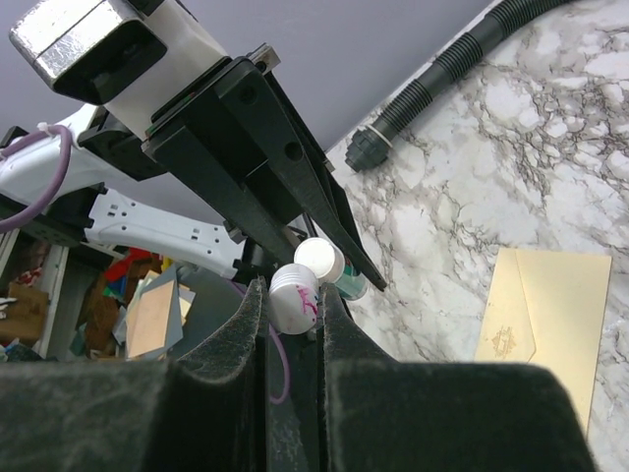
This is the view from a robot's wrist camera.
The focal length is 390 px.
Operator: camera to the spot at pixel 141,276 distance pls
(Unit: m)
Robot: 2.467 m
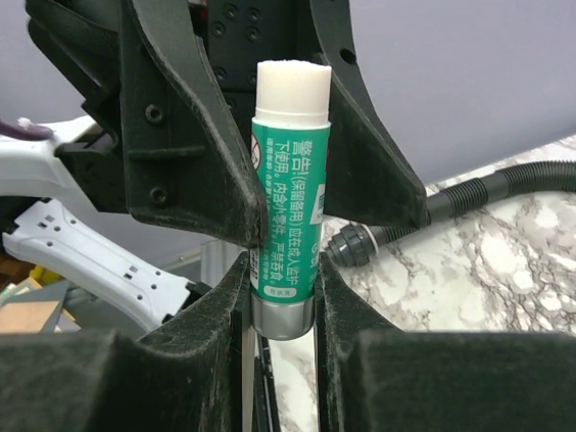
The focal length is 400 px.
Operator: camera to the spot at pixel 539,3 distance pls
(Unit: m)
Robot: 0.603 m
